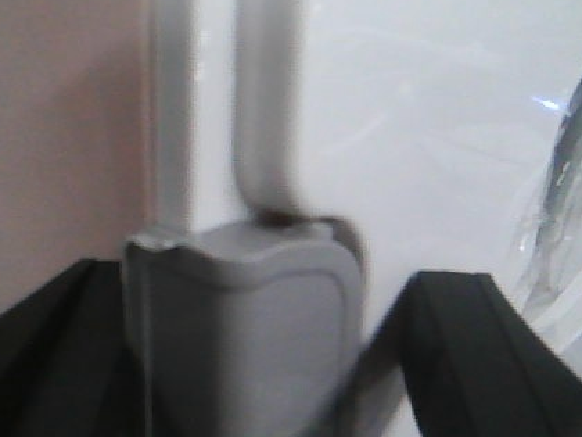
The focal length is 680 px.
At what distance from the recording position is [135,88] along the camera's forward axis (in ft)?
0.289

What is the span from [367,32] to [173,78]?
28 millimetres

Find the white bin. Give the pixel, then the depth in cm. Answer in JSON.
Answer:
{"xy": [441, 56], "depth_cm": 11.1}

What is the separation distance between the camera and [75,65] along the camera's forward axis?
0.315 ft

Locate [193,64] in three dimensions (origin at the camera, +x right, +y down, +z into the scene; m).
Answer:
(-0.012, -0.019, 0.083)

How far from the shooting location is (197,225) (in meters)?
0.090

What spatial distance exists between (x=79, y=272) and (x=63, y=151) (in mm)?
19

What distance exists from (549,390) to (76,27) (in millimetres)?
77

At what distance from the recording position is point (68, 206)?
11.0 centimetres

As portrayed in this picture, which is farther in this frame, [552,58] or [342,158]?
[552,58]

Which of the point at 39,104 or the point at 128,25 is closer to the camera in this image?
the point at 128,25

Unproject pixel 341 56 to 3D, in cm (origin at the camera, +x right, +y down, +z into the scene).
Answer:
(0.7, -2.2, 9.0)

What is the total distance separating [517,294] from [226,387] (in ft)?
0.411

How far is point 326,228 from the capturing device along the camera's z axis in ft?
0.320

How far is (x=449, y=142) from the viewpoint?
12.1 centimetres

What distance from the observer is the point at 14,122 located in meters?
0.115

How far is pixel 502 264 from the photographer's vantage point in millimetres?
168
